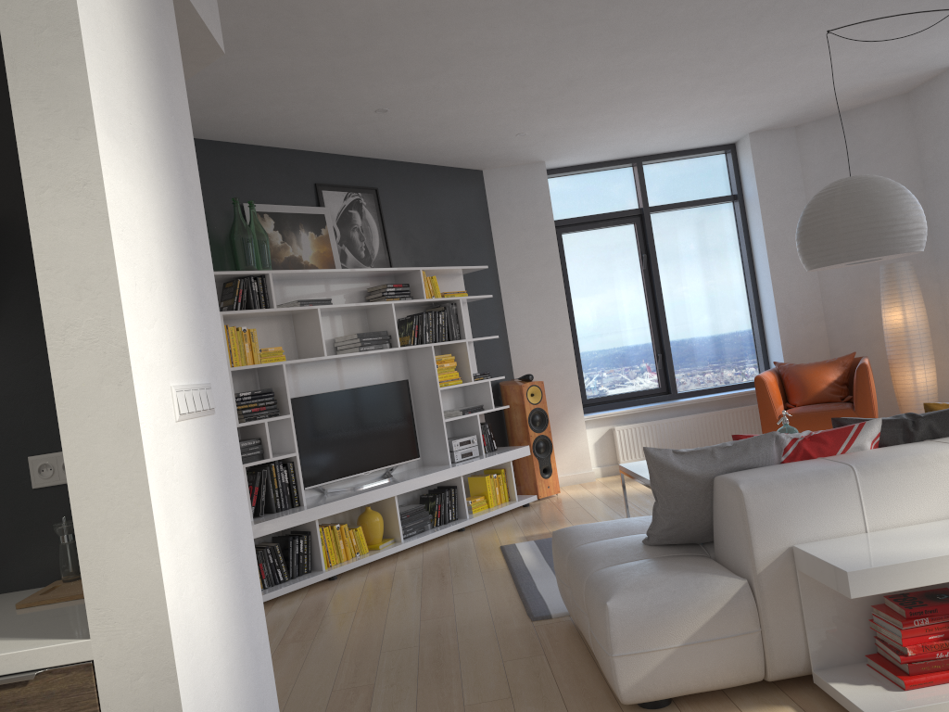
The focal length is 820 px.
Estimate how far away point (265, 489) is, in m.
5.31
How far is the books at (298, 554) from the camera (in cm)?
533.4
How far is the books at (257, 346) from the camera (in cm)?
535.6
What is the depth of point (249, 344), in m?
5.31
